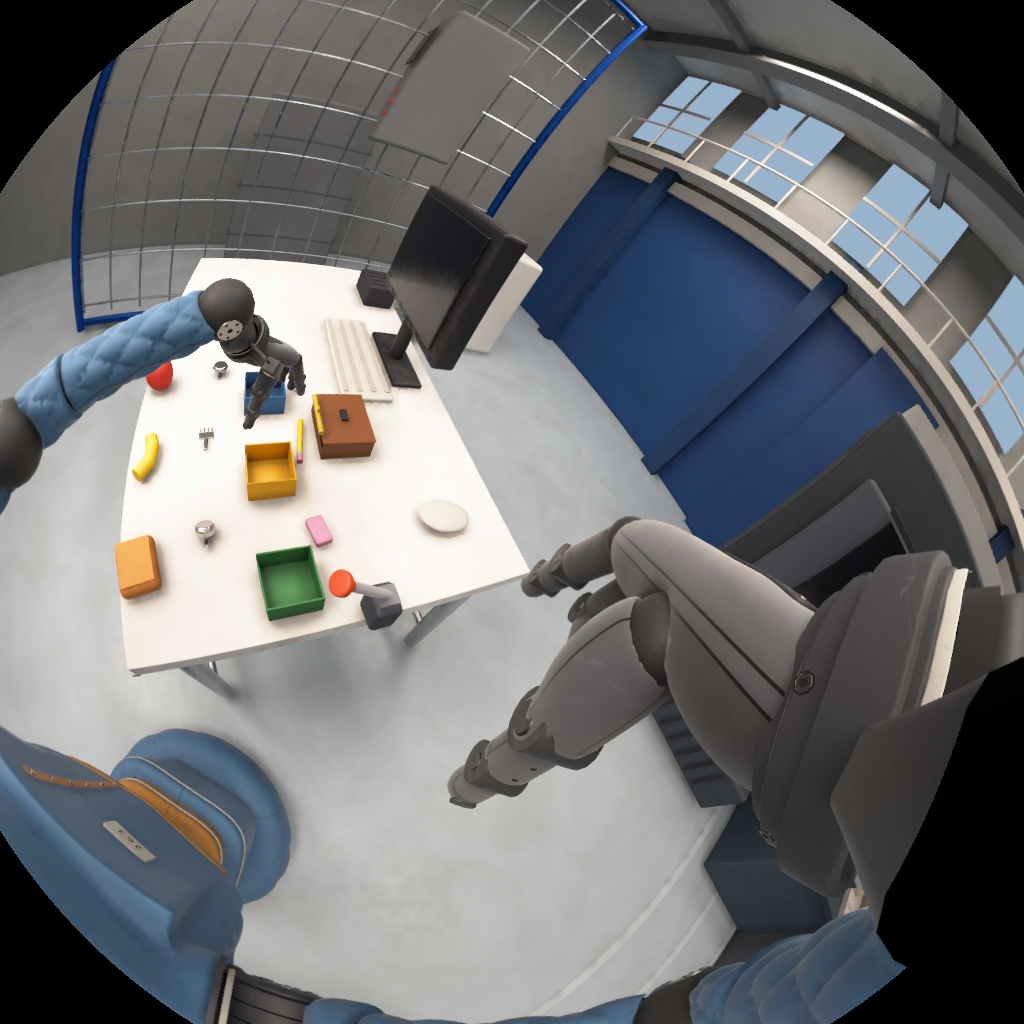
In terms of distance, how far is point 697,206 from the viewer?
2.47 metres

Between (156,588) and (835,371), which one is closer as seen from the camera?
(156,588)

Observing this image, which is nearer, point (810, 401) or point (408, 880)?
point (408, 880)

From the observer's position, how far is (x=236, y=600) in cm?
46.6

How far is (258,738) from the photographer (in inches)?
31.96

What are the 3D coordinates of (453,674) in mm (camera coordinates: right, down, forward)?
(-233, 647, 1336)

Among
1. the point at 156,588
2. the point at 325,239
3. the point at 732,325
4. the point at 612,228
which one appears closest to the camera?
the point at 156,588

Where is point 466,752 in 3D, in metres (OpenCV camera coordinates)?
(-0.172, 0.910, 1.162)

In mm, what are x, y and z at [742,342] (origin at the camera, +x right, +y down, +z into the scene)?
(2132, -1568, 2638)

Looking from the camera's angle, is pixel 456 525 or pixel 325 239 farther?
pixel 325 239

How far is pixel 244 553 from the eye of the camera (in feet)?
1.69

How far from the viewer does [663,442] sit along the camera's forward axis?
129.27 inches

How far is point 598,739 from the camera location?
82mm

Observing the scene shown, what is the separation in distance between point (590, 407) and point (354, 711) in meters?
3.38

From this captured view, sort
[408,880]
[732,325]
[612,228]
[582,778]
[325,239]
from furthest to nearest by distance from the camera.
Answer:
[612,228]
[732,325]
[325,239]
[582,778]
[408,880]

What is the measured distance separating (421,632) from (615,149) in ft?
18.06

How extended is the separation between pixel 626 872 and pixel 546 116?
6.15m

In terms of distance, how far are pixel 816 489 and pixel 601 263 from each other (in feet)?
11.66

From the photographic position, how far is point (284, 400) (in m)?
0.69

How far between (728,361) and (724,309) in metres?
0.54

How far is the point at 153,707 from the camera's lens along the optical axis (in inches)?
24.97

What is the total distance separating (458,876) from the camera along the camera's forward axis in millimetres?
820

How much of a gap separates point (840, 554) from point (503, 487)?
180.0cm
